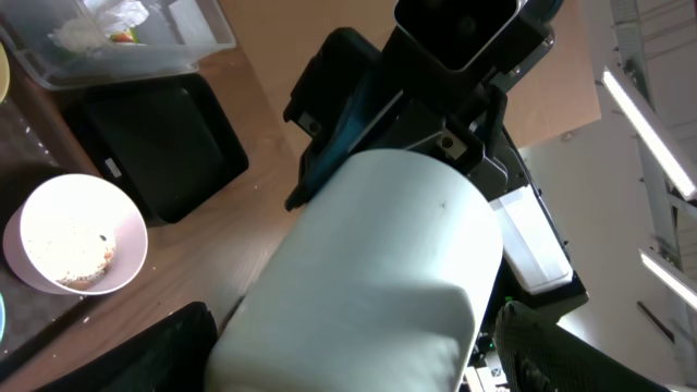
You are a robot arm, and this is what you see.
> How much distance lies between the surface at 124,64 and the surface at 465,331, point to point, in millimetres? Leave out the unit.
542
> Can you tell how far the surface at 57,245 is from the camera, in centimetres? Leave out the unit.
34.3
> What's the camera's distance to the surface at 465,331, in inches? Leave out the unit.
3.5
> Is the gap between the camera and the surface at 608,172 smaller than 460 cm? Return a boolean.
True
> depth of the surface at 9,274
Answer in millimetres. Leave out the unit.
305
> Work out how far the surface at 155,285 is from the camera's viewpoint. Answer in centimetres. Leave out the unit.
43.9
